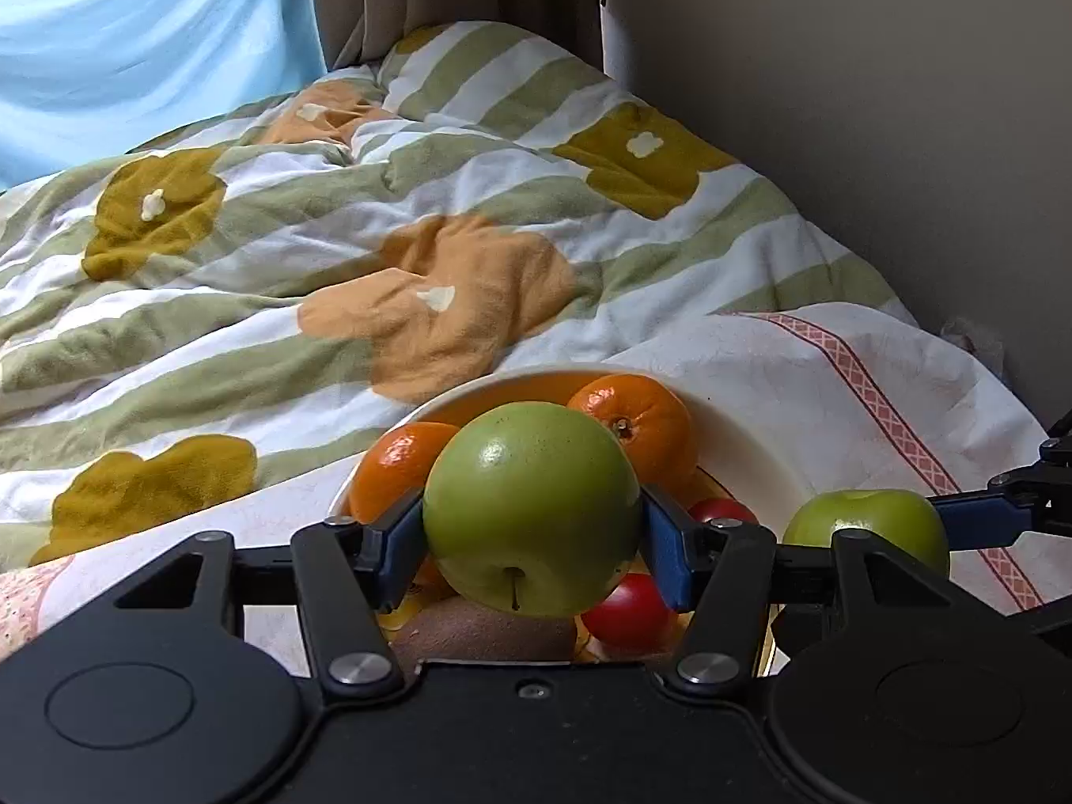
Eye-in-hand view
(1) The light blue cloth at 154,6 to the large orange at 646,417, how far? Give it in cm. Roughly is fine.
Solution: 135 cm
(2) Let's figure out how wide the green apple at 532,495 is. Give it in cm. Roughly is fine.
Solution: 5 cm
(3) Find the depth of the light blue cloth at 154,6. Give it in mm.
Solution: 896 mm
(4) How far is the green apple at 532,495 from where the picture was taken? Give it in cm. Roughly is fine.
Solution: 12 cm
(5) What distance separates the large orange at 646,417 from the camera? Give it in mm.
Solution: 222 mm
